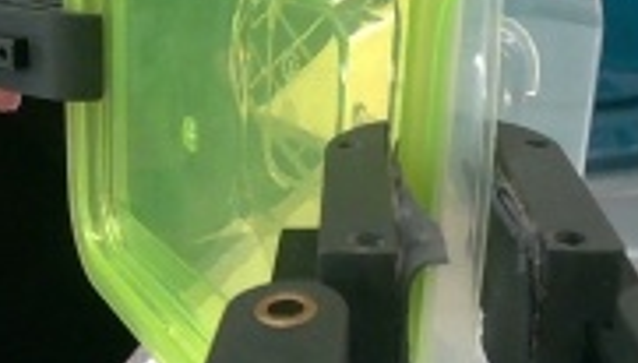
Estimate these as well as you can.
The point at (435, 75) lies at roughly 9.3 centimeters from the camera.
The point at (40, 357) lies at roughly 133.3 centimeters from the camera.
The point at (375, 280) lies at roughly 7.5 centimeters from the camera.
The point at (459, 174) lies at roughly 9.5 centimeters from the camera.
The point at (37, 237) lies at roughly 126.8 centimeters from the camera.
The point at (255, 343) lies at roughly 6.7 centimeters from the camera.
